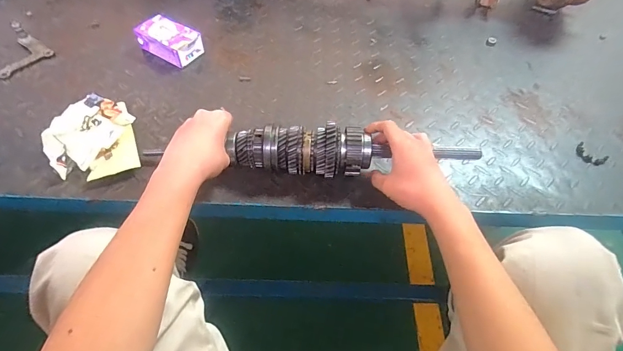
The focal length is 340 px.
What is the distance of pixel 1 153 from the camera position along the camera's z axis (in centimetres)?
49.8

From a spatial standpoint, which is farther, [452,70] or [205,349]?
[452,70]

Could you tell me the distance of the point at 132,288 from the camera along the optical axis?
29.0 cm

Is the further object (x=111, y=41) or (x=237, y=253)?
(x=237, y=253)

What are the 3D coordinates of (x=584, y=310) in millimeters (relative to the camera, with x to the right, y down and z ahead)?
(282, 140, 352)

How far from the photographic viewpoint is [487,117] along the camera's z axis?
601 millimetres

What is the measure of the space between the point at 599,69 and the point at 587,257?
0.526 meters

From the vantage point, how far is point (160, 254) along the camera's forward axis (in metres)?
0.323

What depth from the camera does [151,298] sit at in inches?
11.95

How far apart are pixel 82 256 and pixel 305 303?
2.056 ft

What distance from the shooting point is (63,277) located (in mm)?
332

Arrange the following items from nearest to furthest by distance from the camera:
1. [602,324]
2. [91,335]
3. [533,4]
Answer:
[91,335] → [602,324] → [533,4]

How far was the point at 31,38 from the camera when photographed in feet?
2.122

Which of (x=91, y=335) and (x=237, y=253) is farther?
(x=237, y=253)

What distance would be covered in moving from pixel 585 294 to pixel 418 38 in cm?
56.5

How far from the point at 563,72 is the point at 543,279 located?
1.661 feet

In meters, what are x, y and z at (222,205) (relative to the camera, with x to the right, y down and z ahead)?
(-0.123, 0.041, 0.472)

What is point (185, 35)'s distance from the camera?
0.626 metres

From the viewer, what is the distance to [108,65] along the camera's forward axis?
631 mm

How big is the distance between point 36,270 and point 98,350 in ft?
0.450

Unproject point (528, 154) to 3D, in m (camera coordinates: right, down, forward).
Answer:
(0.354, -0.034, 0.554)

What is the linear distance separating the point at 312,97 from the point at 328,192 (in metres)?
0.198

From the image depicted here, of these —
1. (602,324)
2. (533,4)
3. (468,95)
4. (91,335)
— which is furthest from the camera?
(533,4)
